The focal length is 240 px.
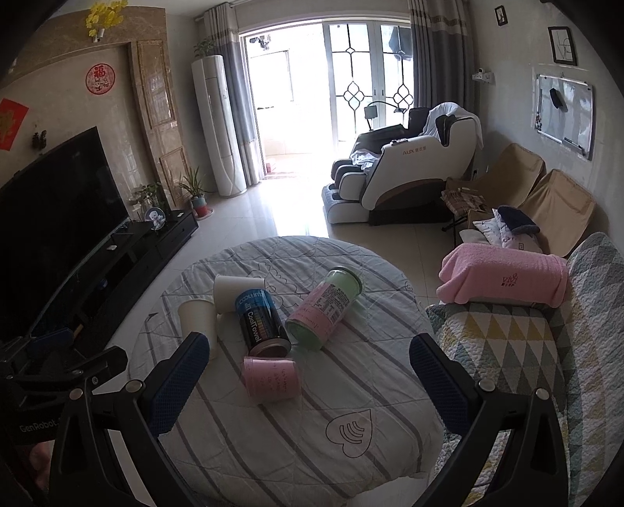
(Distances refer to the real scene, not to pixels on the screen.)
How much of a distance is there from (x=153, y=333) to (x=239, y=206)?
87.23 inches

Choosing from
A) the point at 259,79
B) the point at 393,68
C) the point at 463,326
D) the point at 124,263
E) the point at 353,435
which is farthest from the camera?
the point at 259,79

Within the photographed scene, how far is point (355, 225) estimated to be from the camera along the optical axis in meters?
1.932

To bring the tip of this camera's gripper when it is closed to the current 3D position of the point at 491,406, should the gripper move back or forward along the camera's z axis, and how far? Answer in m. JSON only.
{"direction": "back", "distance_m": 0.079}

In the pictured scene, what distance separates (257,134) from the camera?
2675mm

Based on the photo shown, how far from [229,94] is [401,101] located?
194.5cm

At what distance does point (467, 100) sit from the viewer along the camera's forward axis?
161.0cm

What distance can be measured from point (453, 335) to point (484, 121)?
229.9 cm

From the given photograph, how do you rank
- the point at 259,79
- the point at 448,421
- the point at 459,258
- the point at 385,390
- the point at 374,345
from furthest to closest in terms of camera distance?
1. the point at 259,79
2. the point at 459,258
3. the point at 374,345
4. the point at 385,390
5. the point at 448,421

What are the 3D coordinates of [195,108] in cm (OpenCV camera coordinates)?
(-129.0, -182.6, 209.0)

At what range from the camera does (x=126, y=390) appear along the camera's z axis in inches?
2.30

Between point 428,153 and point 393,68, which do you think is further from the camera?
point 393,68

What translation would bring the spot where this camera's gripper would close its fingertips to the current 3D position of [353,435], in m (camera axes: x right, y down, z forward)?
(0.058, 0.179, 0.121)

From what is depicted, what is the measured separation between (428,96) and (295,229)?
1.945 m

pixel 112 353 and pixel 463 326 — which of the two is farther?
pixel 463 326

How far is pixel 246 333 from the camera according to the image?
0.337 meters

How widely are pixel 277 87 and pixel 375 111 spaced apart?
5.106 ft

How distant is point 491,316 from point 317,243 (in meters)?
0.732

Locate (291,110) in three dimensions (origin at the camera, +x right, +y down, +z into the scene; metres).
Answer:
(-0.209, -2.073, 2.680)

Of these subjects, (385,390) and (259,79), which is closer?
(385,390)

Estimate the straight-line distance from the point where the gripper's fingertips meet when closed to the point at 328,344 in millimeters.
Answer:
253

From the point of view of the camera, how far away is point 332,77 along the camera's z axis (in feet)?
6.829

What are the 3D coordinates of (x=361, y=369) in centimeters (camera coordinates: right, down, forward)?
(7.8, 14.9, 32.4)

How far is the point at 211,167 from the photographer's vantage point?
2521 millimetres

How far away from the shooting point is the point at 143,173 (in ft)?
5.623

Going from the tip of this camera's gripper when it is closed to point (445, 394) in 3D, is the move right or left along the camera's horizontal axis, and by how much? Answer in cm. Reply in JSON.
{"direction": "right", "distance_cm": 5.1}

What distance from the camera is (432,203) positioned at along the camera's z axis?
1.773 m
